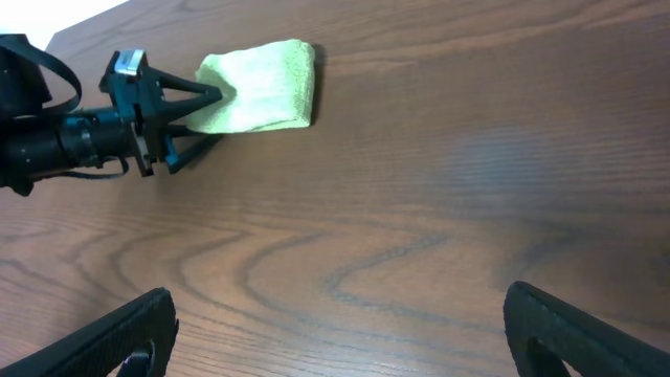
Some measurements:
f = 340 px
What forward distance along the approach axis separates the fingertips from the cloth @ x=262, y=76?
Something like 12 in.
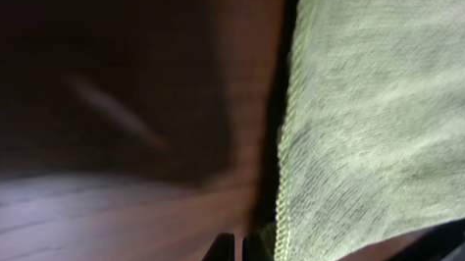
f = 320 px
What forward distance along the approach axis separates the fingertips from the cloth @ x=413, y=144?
Something like 3 in.
